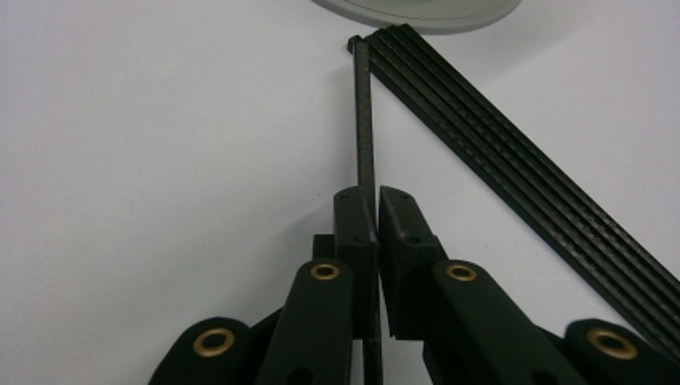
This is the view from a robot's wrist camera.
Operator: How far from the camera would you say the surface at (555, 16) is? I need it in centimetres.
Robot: Along the camera's viewing axis, the surface at (555, 16) is 19.0 centimeters out.
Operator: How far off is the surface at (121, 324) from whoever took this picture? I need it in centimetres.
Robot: Along the camera's viewing axis, the surface at (121, 324) is 10.2 centimeters out.
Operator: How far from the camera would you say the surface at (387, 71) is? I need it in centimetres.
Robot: The surface at (387, 71) sits 15.0 centimeters from the camera.
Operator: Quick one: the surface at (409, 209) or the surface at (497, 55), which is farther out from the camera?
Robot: In this photo, of the surface at (497, 55) and the surface at (409, 209), the more distant one is the surface at (497, 55).
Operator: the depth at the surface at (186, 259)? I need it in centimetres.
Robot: The surface at (186, 259) has a depth from the camera of 11.2 centimeters.
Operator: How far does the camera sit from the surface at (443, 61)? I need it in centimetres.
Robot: The camera is separated from the surface at (443, 61) by 15.7 centimeters.
